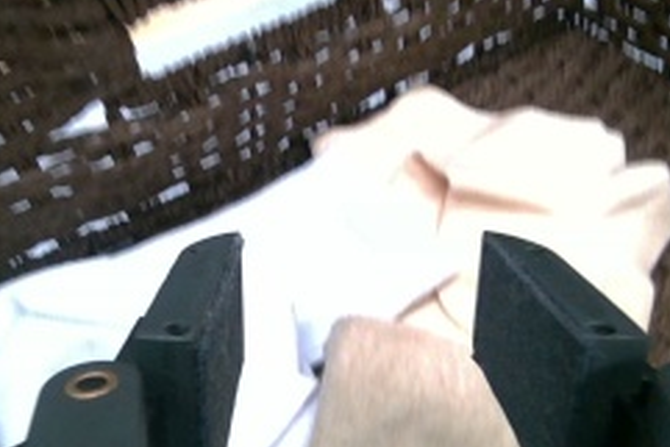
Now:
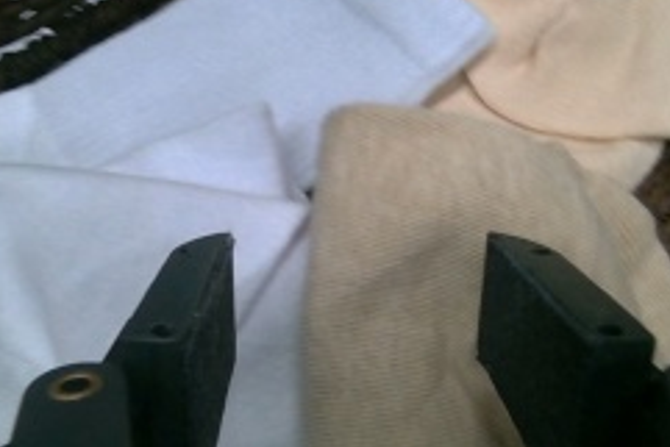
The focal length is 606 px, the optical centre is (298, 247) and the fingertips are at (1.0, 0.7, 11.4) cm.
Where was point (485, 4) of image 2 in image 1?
[453, 244]
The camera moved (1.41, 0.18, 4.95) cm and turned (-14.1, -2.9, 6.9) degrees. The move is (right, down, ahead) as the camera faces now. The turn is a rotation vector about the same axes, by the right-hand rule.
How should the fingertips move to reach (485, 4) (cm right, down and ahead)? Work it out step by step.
Match in image 1: (453, 244)
Lens distortion: small
With the camera's turn undone = (453, 244) rotated by (14.1, 2.9, -6.9) degrees = (482, 69)
Parallax in y = 69 - 4 = 65 px
Pixels from centre = 69 - 247 = -178 px
Depth = (focal length * move down - pixels from centre * move ahead) / parallax = (606 * 0.18 - (-178) * 4.95) / 65 = (109.08 - (-881.1)) / 65 = 990.18 / 65 = 15.2 cm
Right of the camera = (x - centre x) * depth / focal length = (485 - 298) * 15.2 / 606 = 4.7 cm
Down from the camera = (y - centre y) * depth / focal length = (4 - 247) * 15.2 / 606 = -6.1 cm
From the fingertips = (right, down, depth) - fingertips = (4.7, -6.1, 15.2) - (1.0, 0.7, 11.4) = (3.7, -6.8, 3.8) cm
If I closed now, would that point be between the fingertips? no
